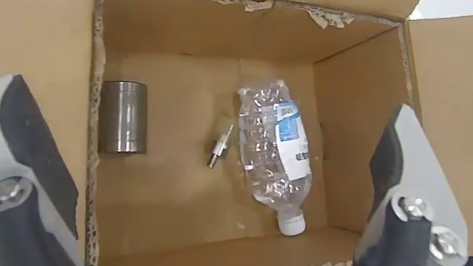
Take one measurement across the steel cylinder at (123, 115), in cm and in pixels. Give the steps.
Actual size ≈ 7.4 cm
Opposite edges: (123, 80), (123, 154)
Size in the image = 154 − 80 = 74 px
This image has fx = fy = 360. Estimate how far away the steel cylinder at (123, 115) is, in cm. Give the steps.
Distance from the camera = focal length × actual size / size in the image = 360 × 7.4 / 74 = 36.0 cm
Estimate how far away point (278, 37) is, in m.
0.38
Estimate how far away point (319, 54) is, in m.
0.45
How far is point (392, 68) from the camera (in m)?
0.37
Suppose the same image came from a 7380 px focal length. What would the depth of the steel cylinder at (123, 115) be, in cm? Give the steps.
Distance from the camera = focal length × actual size / size in the image = 7380 × 7.4 / 74 = 738.0 cm
